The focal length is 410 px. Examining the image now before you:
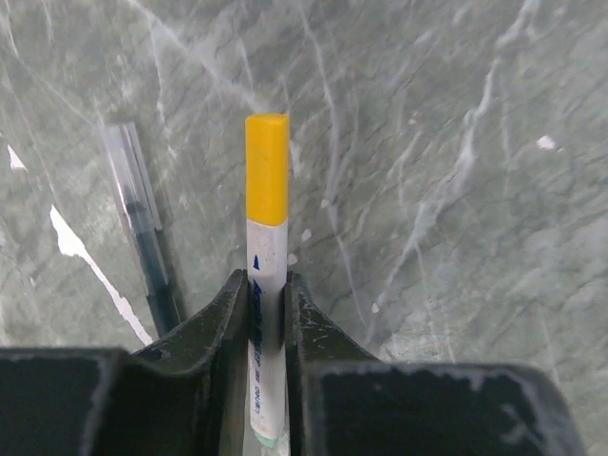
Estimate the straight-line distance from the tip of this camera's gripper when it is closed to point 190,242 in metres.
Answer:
0.035

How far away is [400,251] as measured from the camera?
147mm

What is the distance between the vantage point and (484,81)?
134 mm

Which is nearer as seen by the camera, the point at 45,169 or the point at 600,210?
the point at 600,210

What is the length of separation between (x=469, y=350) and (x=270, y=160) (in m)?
0.100

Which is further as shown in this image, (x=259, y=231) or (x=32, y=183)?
(x=32, y=183)

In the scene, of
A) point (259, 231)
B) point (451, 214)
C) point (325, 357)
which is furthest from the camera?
point (451, 214)

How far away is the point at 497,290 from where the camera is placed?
0.476ft

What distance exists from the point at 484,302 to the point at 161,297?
0.387 feet

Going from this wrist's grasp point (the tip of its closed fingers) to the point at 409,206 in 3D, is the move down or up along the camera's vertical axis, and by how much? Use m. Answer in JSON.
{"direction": "up", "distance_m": 0.026}

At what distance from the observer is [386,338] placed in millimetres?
153

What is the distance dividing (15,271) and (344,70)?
0.156 m

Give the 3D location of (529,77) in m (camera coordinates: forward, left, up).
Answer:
(0.132, -0.072, 0.048)

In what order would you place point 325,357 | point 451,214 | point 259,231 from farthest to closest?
1. point 451,214
2. point 259,231
3. point 325,357

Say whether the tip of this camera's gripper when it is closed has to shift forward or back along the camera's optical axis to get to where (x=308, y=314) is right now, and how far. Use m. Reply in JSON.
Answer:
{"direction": "back", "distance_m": 0.050}

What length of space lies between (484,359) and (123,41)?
6.86 inches

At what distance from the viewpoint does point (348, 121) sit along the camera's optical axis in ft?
0.464

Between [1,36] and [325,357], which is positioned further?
[1,36]

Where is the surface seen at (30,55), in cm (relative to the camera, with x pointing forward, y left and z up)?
(15.1, 10.4, 6.6)

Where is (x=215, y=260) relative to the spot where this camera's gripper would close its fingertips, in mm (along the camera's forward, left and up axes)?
(7, 23, 6)

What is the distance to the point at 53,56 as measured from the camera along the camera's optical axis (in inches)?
5.91

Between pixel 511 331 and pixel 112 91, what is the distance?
0.554ft

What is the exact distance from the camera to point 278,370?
0.139 metres

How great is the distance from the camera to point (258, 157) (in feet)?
0.373

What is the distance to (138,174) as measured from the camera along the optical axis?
151 mm

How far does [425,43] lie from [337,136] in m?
0.041

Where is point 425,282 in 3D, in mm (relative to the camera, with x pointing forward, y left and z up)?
(148, -43, -20)
